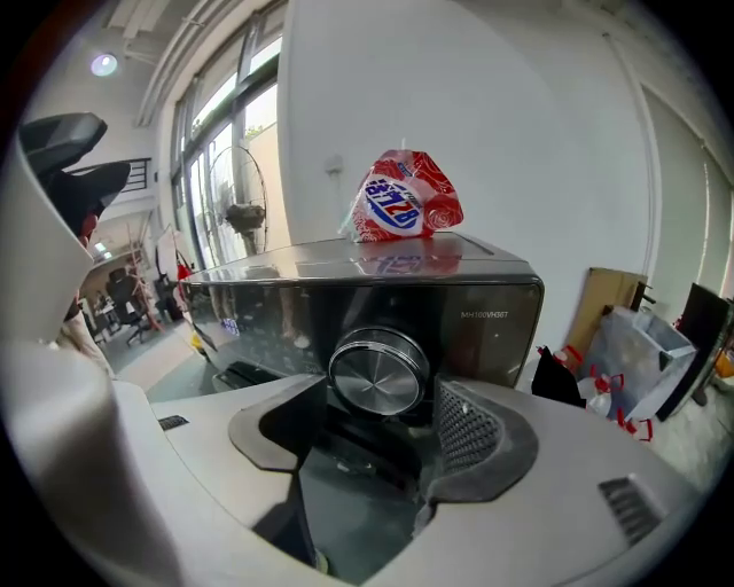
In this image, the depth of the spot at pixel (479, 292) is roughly 3.3 inches.
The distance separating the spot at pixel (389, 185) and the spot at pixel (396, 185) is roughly 0.6 inches.
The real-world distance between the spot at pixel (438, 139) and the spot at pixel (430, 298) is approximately 35.2 inches.
